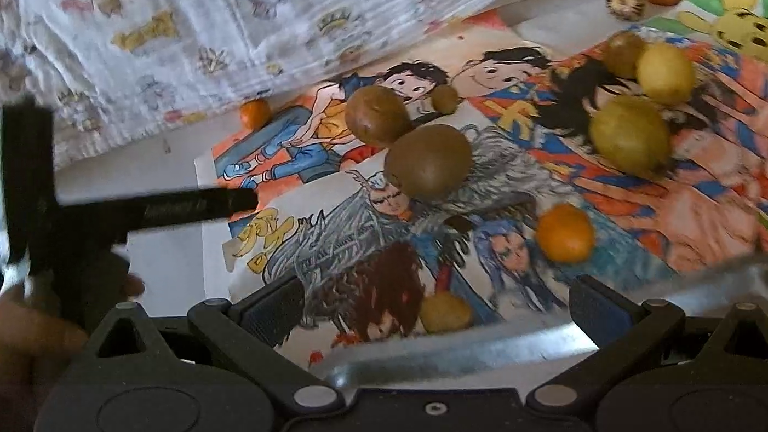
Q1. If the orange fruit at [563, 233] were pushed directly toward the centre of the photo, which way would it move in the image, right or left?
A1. left

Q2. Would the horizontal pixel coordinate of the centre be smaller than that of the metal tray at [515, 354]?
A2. yes

